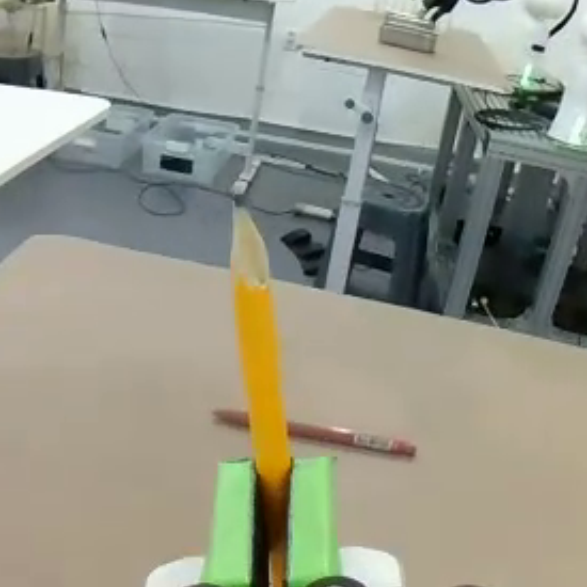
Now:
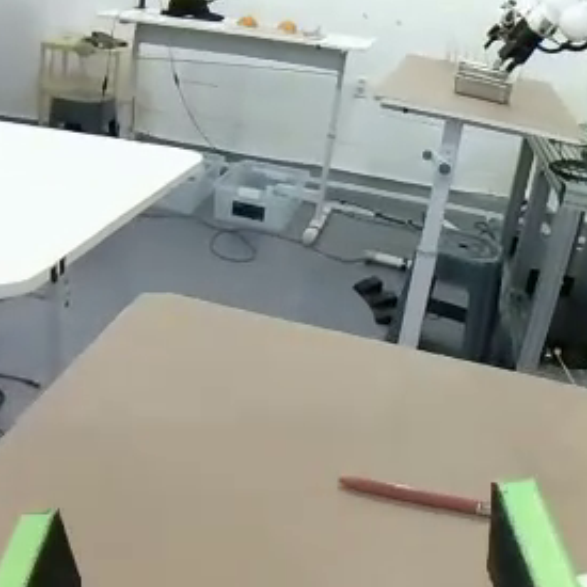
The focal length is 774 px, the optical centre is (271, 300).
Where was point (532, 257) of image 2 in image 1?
[459, 207]
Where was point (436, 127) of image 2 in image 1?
[360, 76]
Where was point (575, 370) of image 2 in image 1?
[502, 319]
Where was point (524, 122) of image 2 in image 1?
[448, 71]
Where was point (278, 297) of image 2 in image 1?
[205, 250]
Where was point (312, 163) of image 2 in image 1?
[242, 116]
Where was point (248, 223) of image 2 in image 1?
[176, 176]
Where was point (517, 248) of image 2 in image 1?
[445, 199]
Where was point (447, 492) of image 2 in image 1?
[326, 428]
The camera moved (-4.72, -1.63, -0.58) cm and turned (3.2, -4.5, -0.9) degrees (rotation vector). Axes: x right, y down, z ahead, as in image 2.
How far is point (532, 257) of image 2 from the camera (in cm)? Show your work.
Same point in image 1: (459, 207)
Lens distortion: too large to triangulate
Depth ≈ 268.8 cm
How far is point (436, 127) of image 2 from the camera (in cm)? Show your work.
Same point in image 1: (360, 76)
Lens distortion: too large to triangulate
Depth ≈ 400.4 cm
